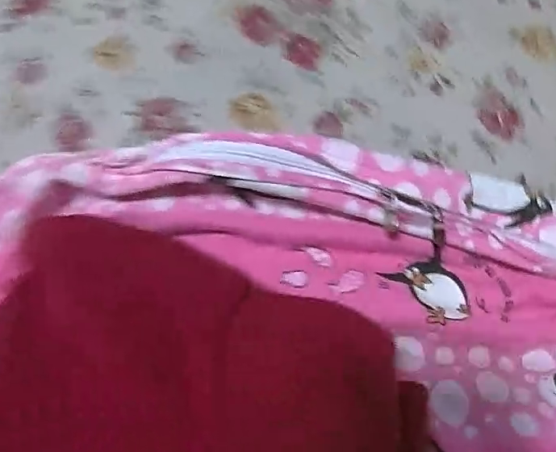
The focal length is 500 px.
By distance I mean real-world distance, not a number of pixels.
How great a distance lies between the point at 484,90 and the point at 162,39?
191mm

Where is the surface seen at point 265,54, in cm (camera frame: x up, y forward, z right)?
(10.3, 28.4, -0.6)

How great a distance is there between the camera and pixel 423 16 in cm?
26.9

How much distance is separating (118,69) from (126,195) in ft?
0.295

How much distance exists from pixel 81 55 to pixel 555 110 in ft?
0.956

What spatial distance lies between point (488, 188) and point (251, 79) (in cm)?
14.5

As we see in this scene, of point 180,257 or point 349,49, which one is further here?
point 349,49

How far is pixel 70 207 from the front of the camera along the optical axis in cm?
28.3

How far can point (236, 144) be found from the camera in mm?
248

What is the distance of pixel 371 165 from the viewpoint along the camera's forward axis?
0.245 metres

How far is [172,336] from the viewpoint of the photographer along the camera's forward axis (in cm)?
17.2

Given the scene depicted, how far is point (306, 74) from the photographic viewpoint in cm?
28.2

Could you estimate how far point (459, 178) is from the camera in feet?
0.811

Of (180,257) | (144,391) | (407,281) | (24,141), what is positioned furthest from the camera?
(24,141)

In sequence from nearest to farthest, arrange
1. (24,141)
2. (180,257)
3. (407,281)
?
(180,257) → (407,281) → (24,141)

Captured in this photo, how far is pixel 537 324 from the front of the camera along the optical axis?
240mm

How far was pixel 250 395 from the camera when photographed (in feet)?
0.490

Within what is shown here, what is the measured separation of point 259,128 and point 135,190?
78 mm

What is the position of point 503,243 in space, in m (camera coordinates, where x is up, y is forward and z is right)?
(-0.003, 0.244, 0.118)

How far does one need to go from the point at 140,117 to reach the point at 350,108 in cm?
12.6

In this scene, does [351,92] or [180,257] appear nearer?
[180,257]

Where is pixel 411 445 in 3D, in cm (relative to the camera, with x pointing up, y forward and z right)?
(-8.4, 17.8, 5.4)
